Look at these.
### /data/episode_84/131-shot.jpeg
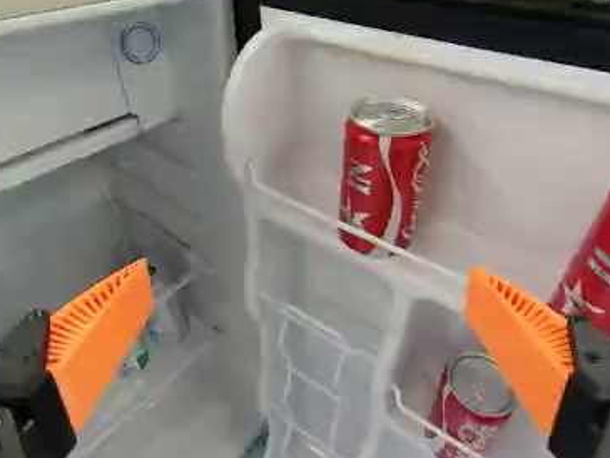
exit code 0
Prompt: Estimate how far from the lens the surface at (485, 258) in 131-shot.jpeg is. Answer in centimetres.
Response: 29.3 centimetres

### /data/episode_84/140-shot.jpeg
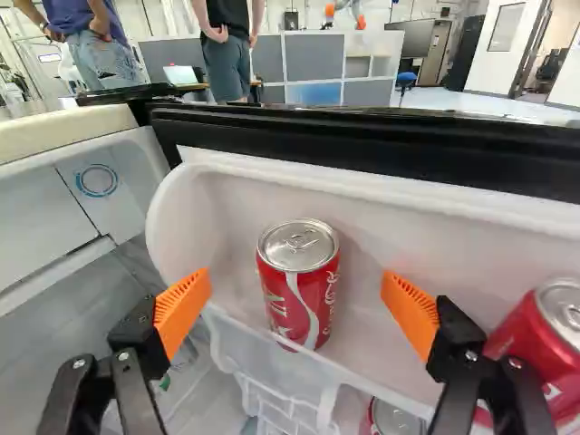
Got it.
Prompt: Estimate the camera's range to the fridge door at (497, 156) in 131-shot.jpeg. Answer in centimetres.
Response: 25.6 centimetres

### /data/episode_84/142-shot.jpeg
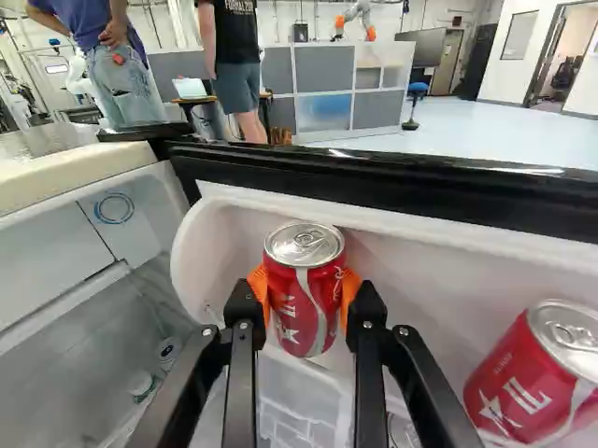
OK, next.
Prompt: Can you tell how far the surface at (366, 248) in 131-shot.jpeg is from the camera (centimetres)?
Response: 29.0 centimetres

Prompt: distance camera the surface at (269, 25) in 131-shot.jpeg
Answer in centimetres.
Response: 28.6 centimetres

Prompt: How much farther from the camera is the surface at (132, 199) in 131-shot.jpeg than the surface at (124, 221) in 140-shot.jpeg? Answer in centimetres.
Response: 37.4 centimetres

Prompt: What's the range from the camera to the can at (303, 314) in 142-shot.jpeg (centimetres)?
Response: 14.2 centimetres

